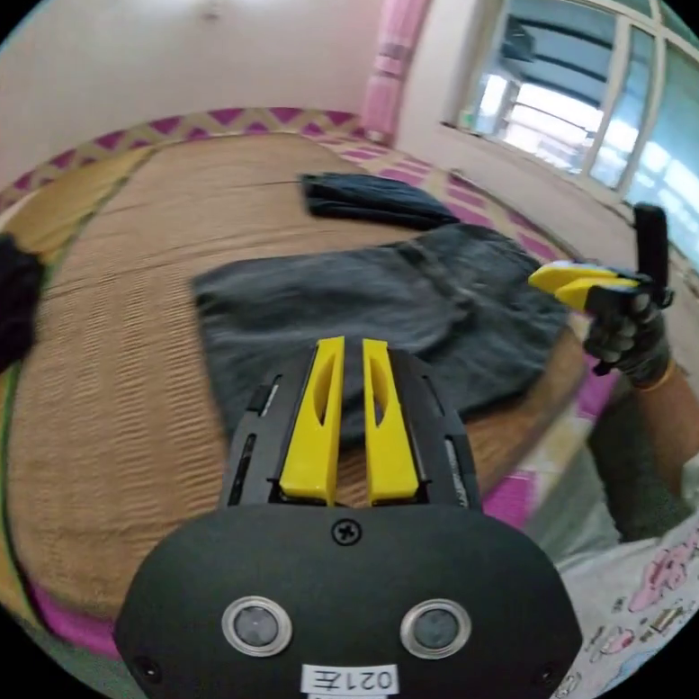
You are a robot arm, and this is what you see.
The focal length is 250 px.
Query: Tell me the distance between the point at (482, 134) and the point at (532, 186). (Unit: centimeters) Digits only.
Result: 57.0
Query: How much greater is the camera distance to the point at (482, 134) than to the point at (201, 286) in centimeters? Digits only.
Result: 85.4
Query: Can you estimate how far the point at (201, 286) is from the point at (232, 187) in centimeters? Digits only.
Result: 49.2
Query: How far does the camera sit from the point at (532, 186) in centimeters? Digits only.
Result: 102.8
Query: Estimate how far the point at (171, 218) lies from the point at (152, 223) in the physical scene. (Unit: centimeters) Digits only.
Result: 4.8
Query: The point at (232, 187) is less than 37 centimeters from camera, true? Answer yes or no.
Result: No
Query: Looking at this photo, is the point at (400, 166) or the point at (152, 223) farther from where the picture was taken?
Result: point at (400, 166)
